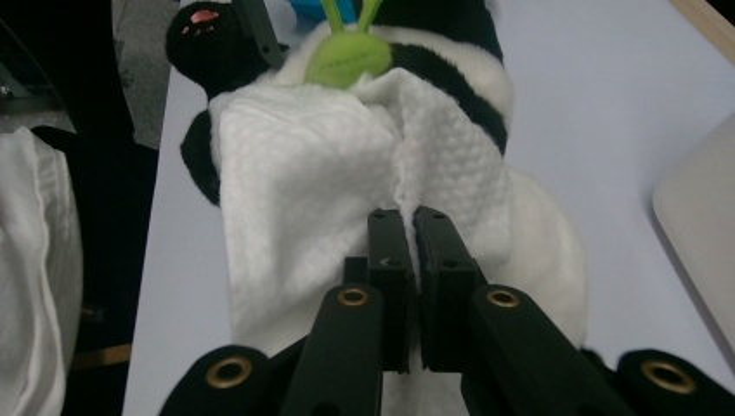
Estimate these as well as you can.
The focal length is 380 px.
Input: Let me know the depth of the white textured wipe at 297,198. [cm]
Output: Roughly 9.6 cm.
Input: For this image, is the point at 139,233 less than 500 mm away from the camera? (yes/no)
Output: Yes.
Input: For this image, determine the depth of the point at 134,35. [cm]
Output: Roughly 134.9 cm.
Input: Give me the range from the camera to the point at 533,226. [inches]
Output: Roughly 4.8 in.
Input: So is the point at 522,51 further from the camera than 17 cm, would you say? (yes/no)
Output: Yes.
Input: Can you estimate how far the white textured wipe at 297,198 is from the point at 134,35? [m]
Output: Roughly 1.624 m.
